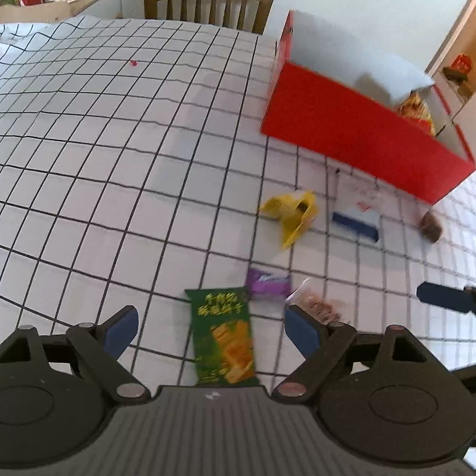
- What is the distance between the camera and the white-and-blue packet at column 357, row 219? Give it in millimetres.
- 259mm
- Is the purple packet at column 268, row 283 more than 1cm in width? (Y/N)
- Y
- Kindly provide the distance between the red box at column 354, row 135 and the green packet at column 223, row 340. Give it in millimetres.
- 252mm
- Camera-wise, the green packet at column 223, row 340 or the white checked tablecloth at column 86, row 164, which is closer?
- The green packet
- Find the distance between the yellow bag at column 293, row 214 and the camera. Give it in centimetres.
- 23.0cm
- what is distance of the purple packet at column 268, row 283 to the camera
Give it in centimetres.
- 23.0cm
